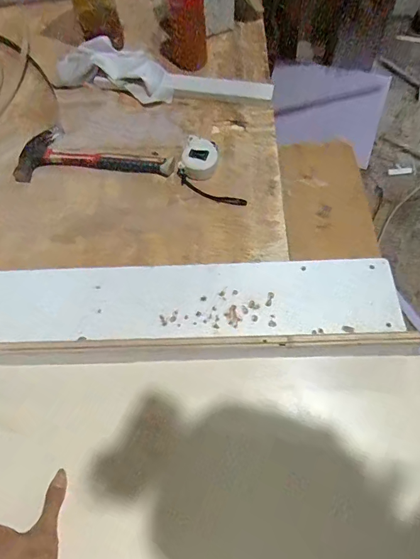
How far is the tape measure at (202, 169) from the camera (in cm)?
63.9
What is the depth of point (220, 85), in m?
0.732
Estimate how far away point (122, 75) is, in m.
0.749
